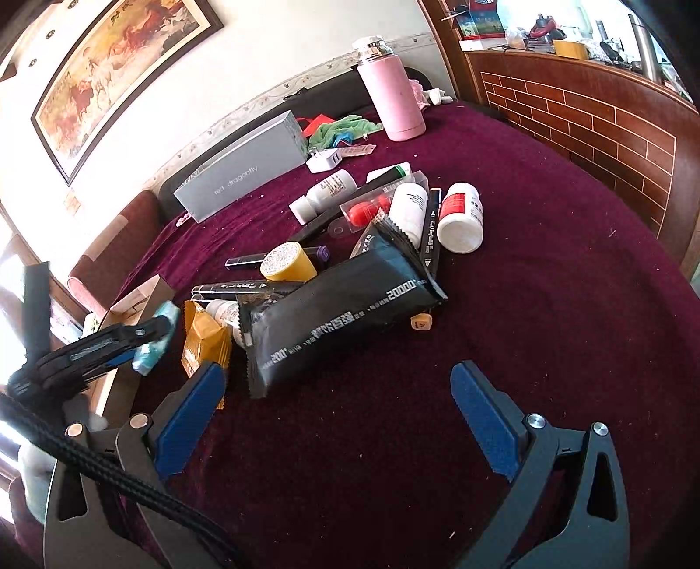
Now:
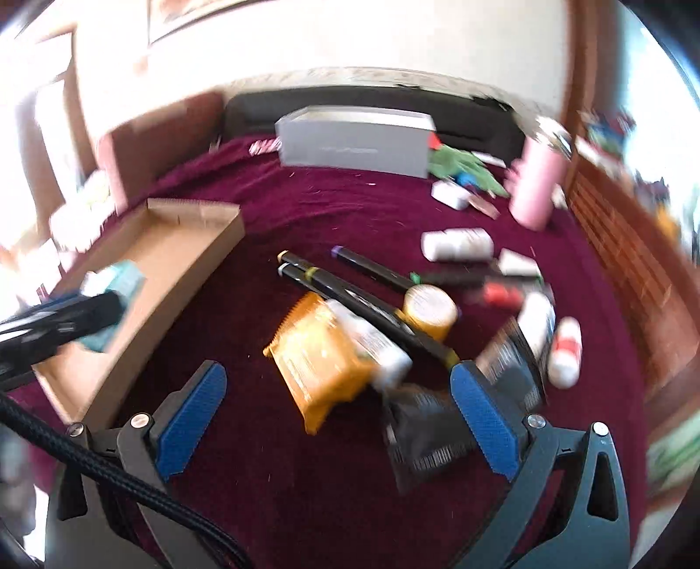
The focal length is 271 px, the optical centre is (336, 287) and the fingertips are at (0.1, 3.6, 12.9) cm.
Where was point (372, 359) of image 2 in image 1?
[228, 324]
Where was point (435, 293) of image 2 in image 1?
[283, 246]
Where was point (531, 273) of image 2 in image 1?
[387, 171]
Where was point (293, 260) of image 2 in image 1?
[197, 289]
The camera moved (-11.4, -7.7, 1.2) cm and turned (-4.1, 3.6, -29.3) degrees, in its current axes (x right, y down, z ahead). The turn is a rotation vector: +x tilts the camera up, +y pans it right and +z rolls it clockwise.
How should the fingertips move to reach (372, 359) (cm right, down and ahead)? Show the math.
Same point in image 1: (228, 324)
Lens distortion: small
Corrected for the turn = (228, 324) rotated by (4.1, -3.6, 29.3) degrees = (209, 243)
Disparity in x = 209 - 372 = -163 px
Pixels from centre = 209 - 336 = -127 px
Depth = (focal length · move right - pixels from centre · move ahead) / disparity = (271 · (-11.4) - (-127) · 1.2) / (-163) = (-3089.4 - (-152.4)) / (-163) = -2937 / (-163) = 18.0 cm
Right of the camera ≈ 2.5 cm
Down from the camera ≈ 4.9 cm
From the fingertips = (right, down, depth) - fingertips = (2.5, 4.9, 18.0) - (0.1, 3.6, 12.9) = (2.4, 1.3, 5.1) cm
If I closed now, would that point be between the fingertips? no
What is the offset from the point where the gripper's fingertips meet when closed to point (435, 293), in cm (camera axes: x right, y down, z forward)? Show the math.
Same point in image 1: (283, 246)
Lens distortion: small
Corrected for the turn = (283, 246) rotated by (4.1, -3.6, 29.3) degrees = (298, 200)
Disparity in x = 298 - 435 = -137 px
Pixels from centre = 298 - 336 = -38 px
Depth = (focal length · move right - pixels from centre · move ahead) / disparity = (271 · (-11.4) - (-38) · 1.2) / (-137) = (-3089.4 - (-45.6)) / (-137) = -3043.8 / (-137) = 22.2 cm
Right of the camera ≈ 8.5 cm
Down from the camera ≈ 0.5 cm
From the fingertips = (right, down, depth) - fingertips = (8.5, 0.5, 22.2) - (0.1, 3.6, 12.9) = (8.4, -3.1, 9.3) cm
If I closed now, would that point be between the fingertips? no
